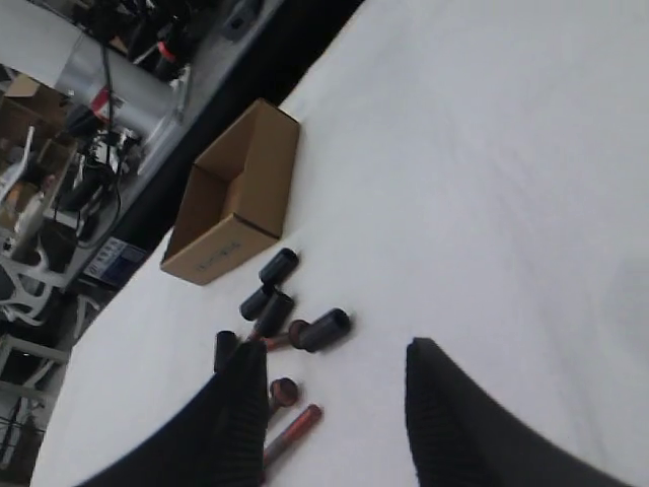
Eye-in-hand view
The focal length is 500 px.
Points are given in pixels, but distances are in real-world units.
The direct distance between pixel 14,404 and pixel 119,304 works out to 2.56 m.
Along the camera's viewing axis, pixel 599,443 is 0.19 m out.
Pixel 304,279 has a depth from the camera of 0.41 m.
The z-distance from the camera to pixel 14,404 is 2.77 m.
